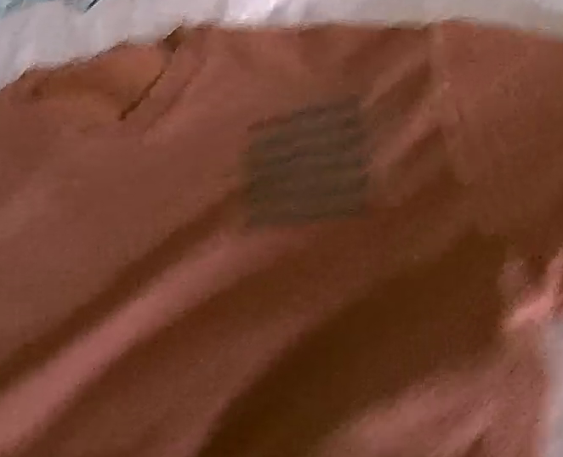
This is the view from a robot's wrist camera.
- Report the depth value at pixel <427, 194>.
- 10.0 inches
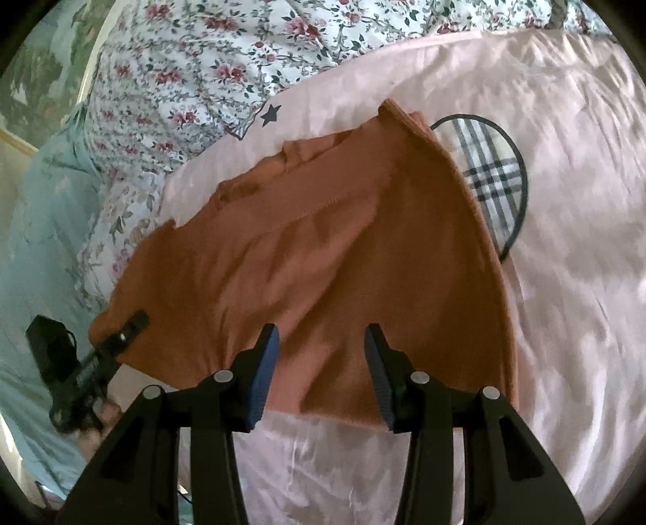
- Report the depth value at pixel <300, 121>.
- 11.8 inches
